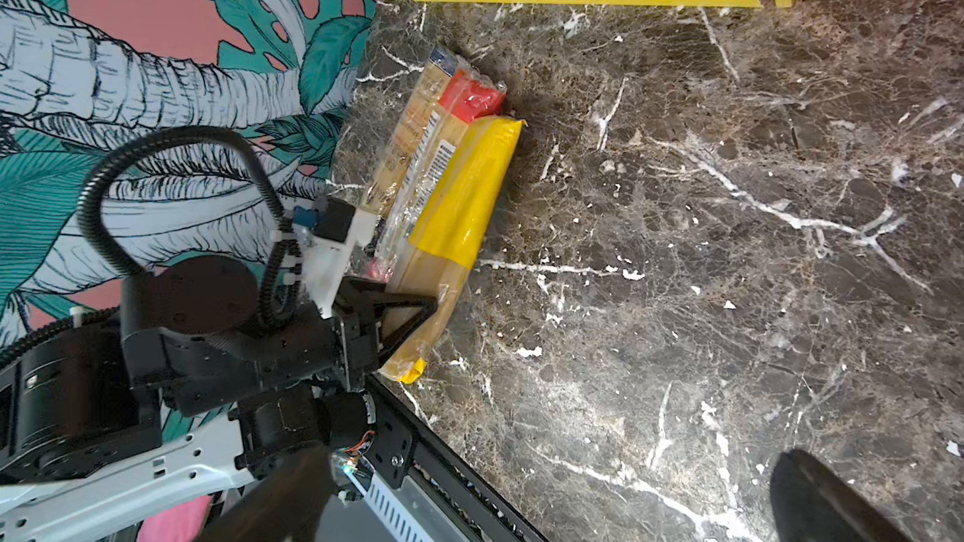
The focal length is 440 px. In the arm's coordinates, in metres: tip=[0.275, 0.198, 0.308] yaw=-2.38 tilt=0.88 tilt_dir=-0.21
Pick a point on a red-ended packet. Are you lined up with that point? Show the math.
Red-ended packet: pixel (468, 98)
Spot straight below the gripper: (770, 371)
Error right in the picture ~ -0.267 m
Error up in the picture ~ 0.255 m
Picture right, in the arm's axes = (cos(yaw), sin(yaw)) = (cos(-2.38), sin(-2.38)) = (-0.724, -0.690)
Picture up, in the arm's axes = (-sin(yaw), cos(yaw)) = (0.690, -0.724)
Move = error right * picture right + error up * picture up = -0.267 * (-0.724, -0.690) + 0.255 * (0.690, -0.724) = (0.369, 0.000) m
New position = tip + move = (0.275, 0.198) + (0.369, 0.000) = (0.644, 0.198) m
Length of the move = sqrt(0.369**2 + 0.000**2) = 0.369 m
Lined up (within 0.02 m)? 0.369 >= 0.02, so no
